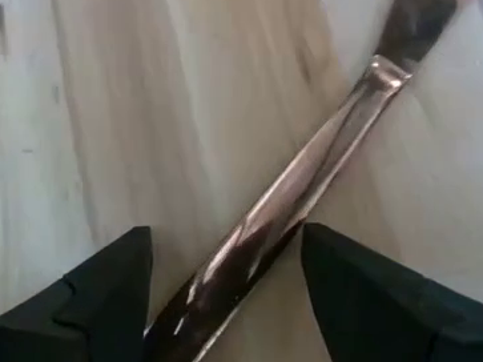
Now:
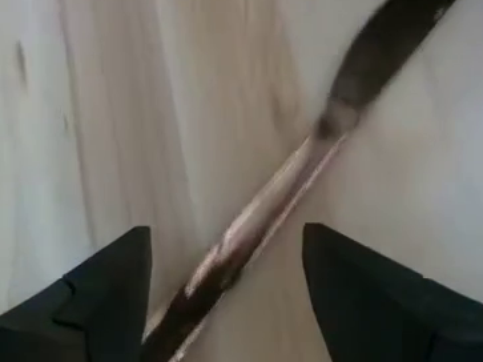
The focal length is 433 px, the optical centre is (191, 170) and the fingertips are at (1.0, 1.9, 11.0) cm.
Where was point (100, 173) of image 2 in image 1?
[98, 150]
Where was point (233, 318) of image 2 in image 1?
[264, 311]
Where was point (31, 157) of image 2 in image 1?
[17, 135]
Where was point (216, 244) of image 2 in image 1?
[237, 226]
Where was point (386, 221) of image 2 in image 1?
[442, 194]
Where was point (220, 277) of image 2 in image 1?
[247, 262]
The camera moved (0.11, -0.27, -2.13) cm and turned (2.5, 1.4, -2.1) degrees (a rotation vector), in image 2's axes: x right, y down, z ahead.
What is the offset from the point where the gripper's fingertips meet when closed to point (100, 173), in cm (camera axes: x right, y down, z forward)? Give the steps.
In image 1: (98, 150)
Lens distortion: small
With the camera's turn undone = (98, 150) rotated by (-2.5, -1.4, 2.1) degrees = (87, 165)
Parallax in x = 87 − 100 = -13 px
Pixels from centre = 87 − 191 = -104 px
Depth = (focal length × move right − pixels from centre × move ahead) ÷ parallax = (433 × 0.11 − (-104) × (-2.13)) ÷ (-13) = (47.63 − 221.52) ÷ (-13) = -173.89 ÷ (-13) = 13.4 cm
Right of the camera = (x − centre x) × depth ÷ focal length = (100 − 191) × 13.4 ÷ 433 = -2.8 cm
Down from the camera = (y − centre y) × depth ÷ focal length = (173 − 170) × 13.4 ÷ 433 = 0.1 cm
From the fingertips = (right, down, depth) − fingertips = (-2.8, 0.1, 13.4) − (1.0, 1.9, 11.0) = (-3.8, -1.8, 2.4) cm
Would the fingertips close on that exact spot? no
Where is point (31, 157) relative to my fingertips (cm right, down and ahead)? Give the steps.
In image 1: (17, 135)
Lens distortion: small
With the camera's turn undone = (17, 135) rotated by (-2.5, -1.4, 2.1) degrees = (6, 147)
Parallax in x = 6 − 31 = -25 px
Pixels from centre = 6 − 191 = -185 px
Depth = (focal length × move right − pixels from centre × move ahead) ÷ parallax = (433 × 0.11 − (-185) × (-2.13)) ÷ (-25) = (47.63 − 394.05) ÷ (-25) = -346.42 ÷ (-25) = 13.9 cm
Right of the camera = (x − centre x) × depth ÷ focal length = (31 − 191) × 13.9 ÷ 433 = -5.1 cm
Down from the camera = (y − centre y) × depth ÷ focal length = (157 − 170) × 13.9 ÷ 433 = -0.4 cm
From the fingertips = (right, down, depth) − fingertips = (-5.1, -0.4, 13.9) − (1.0, 1.9, 11.0) = (-6.1, -2.3, 2.9) cm
Would the fingertips close on that exact spot? no
